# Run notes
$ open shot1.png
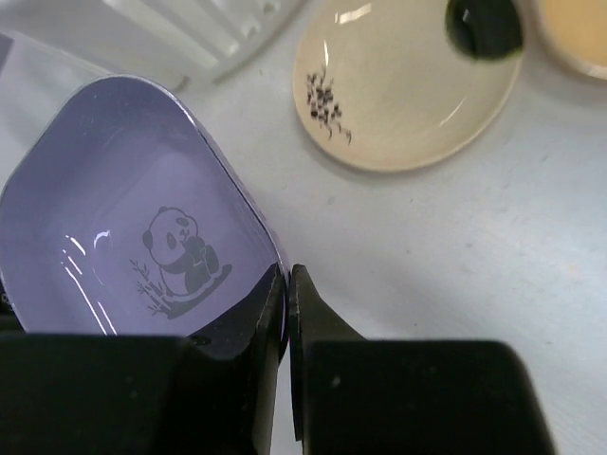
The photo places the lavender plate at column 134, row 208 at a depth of 19.0 cm.
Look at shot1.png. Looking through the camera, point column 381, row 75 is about 26.5 cm away.
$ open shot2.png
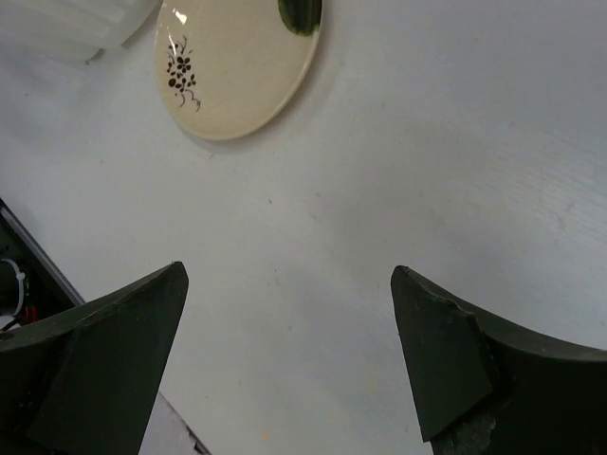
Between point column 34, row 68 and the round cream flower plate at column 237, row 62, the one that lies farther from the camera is point column 34, row 68.
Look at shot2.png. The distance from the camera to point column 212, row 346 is 29.3 cm.
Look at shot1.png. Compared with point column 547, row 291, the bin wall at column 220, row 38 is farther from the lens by 4.7 cm.
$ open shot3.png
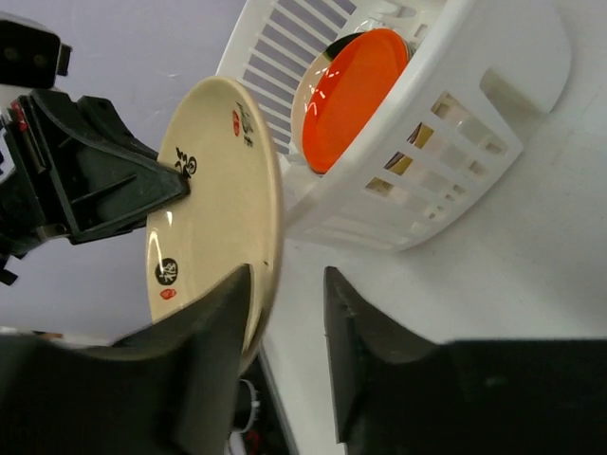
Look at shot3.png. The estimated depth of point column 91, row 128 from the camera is 24.1 cm.
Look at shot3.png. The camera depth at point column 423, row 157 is 24.6 cm.
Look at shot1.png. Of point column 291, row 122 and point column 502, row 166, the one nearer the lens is point column 502, row 166.
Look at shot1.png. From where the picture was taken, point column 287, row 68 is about 29.7 cm away.
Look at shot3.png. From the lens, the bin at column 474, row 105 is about 23.4 cm away.
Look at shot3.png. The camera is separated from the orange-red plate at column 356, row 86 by 38.5 cm.
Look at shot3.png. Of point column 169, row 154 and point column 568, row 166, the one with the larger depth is point column 568, row 166.
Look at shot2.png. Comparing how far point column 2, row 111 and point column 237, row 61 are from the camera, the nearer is point column 237, row 61.
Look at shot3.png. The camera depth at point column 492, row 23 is 20.1 cm.
